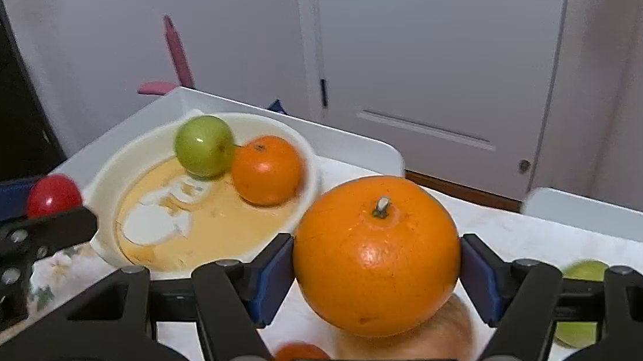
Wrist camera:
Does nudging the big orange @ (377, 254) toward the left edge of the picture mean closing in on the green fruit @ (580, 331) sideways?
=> No
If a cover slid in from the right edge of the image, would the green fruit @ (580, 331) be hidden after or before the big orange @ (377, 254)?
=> Before
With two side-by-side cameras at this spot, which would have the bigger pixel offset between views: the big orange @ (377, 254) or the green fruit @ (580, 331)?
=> The big orange
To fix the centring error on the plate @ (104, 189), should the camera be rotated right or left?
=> Left
